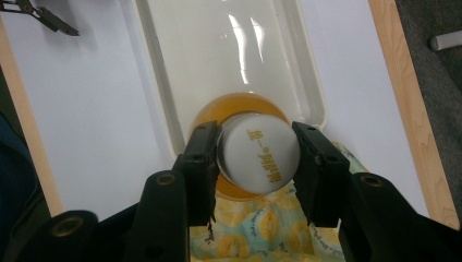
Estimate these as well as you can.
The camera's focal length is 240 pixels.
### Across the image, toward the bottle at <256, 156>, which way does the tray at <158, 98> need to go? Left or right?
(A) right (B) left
A

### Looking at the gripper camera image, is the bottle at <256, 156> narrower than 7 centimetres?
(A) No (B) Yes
B

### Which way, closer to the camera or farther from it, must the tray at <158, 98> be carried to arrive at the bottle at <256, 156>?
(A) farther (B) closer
B

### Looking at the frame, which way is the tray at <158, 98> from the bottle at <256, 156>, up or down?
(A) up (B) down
A

